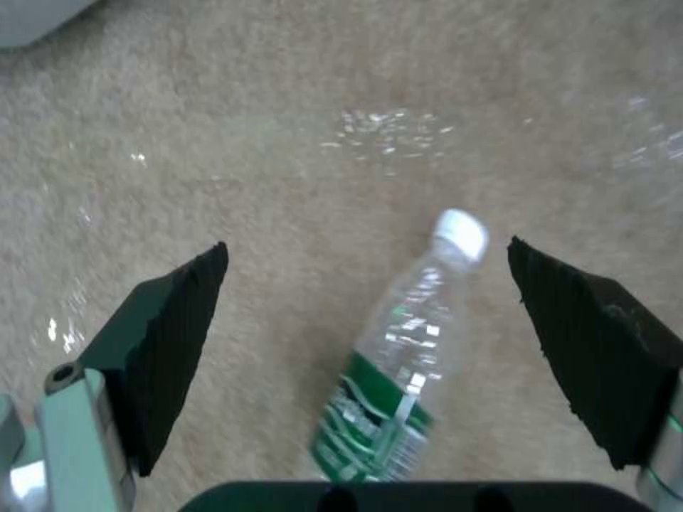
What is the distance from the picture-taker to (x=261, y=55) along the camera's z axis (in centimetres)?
29.5

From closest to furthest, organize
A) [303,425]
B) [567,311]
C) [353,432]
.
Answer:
[567,311] < [353,432] < [303,425]

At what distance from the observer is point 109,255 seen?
11.17 inches

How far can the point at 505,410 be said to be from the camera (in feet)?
0.82

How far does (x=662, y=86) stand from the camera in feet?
0.89

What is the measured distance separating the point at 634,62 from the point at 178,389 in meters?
0.36

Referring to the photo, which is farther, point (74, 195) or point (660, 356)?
point (74, 195)

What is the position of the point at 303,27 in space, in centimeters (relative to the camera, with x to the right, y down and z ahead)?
(-3.3, -14.7, 29.6)

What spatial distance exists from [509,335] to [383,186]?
4.98 inches

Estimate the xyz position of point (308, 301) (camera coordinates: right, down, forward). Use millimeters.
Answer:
(-26, 26, 269)

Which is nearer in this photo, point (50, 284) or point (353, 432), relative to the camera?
point (353, 432)

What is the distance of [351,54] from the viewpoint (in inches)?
11.44

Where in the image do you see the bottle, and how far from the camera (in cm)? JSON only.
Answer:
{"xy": [398, 355], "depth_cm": 21.9}

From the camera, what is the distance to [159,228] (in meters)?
0.28

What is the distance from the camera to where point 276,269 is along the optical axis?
0.27 m

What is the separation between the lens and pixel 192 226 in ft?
0.93

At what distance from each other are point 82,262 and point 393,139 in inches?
10.46

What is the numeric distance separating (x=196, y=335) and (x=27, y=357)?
0.28 m
